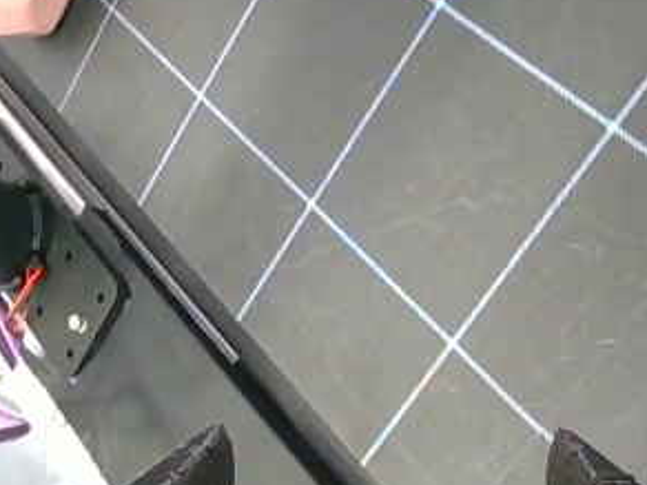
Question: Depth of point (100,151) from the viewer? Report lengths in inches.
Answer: 21.0 inches

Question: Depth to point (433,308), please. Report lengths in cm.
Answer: 37.1 centimeters

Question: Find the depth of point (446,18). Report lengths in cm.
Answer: 39.0 centimeters

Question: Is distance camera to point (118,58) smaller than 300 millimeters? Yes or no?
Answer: no

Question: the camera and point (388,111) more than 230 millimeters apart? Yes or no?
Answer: yes

